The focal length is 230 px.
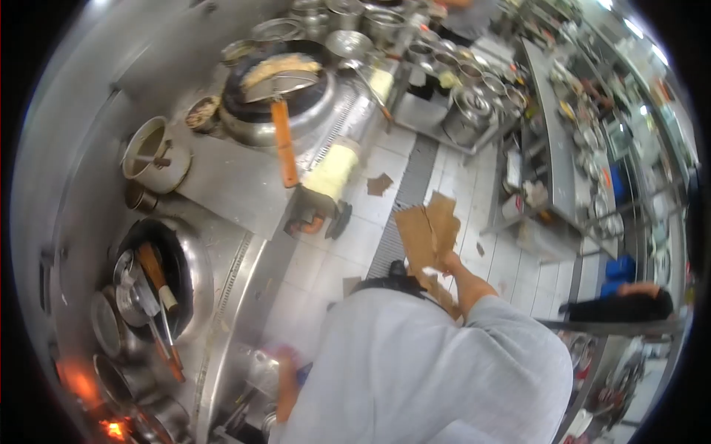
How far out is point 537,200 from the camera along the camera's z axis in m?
1.07

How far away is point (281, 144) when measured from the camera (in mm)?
551

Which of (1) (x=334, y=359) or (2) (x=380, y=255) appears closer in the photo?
(1) (x=334, y=359)

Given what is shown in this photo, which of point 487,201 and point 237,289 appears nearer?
point 237,289

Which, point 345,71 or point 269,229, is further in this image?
point 345,71

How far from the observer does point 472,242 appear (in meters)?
1.62

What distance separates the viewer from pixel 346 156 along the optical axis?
799 millimetres

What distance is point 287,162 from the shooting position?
21.32 inches

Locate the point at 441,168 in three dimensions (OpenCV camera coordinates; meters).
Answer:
(0.679, -0.444, 1.738)

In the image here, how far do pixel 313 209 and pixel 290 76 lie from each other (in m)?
0.84

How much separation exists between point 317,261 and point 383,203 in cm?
62.7

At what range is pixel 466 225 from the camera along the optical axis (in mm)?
1667

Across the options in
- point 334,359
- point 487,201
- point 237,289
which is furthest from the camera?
point 487,201

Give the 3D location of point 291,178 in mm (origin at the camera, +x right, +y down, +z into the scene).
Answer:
(-163, -107, 532)

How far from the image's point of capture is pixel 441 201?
169.3 cm

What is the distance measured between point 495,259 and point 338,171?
4.932 feet

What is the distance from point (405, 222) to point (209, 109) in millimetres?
1421

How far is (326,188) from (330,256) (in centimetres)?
83.9

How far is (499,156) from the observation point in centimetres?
168.1

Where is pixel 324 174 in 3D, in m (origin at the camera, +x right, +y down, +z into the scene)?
(-0.119, -0.165, 0.771)

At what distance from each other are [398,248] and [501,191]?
93.9 centimetres

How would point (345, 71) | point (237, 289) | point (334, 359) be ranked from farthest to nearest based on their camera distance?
point (345, 71) > point (237, 289) > point (334, 359)

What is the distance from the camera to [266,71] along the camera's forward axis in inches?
29.13
